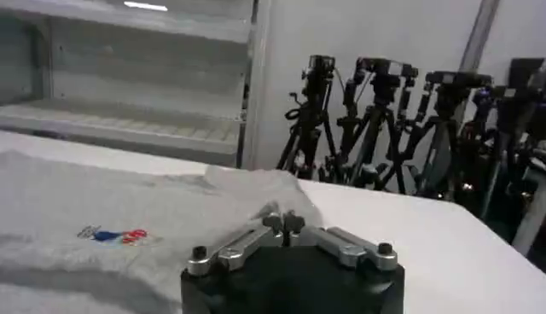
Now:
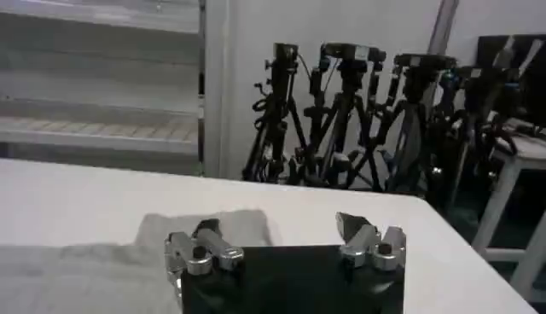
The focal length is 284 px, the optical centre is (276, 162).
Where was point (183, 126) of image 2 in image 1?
[222, 128]
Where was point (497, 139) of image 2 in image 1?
[532, 159]
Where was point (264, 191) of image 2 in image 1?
[307, 186]
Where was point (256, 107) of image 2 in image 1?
[288, 115]
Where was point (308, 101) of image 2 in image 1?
[340, 113]
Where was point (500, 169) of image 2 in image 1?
[534, 190]
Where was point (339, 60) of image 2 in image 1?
[373, 74]
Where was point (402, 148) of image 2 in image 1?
[431, 163]
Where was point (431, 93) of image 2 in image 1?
[461, 111]
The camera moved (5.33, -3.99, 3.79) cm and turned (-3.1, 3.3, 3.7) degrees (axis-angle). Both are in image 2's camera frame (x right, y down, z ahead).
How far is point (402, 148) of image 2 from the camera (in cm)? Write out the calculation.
Match in image 1: (431, 163)
Lens distortion: small
With the camera's turn undone = (431, 163) rotated by (3.1, -3.3, -3.7) degrees = (410, 139)
Shift in y = 139 - 148 = -9 px, too small to triangulate
Estimated depth: about 108.2 cm
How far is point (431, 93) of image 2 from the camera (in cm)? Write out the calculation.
Match in image 1: (461, 111)
Lens distortion: small
With the camera's turn undone = (461, 111) rotated by (3.1, -3.3, -3.7) degrees = (437, 86)
Shift in y = 86 - 93 = -7 px, too small to triangulate
Estimated depth: about 110.5 cm
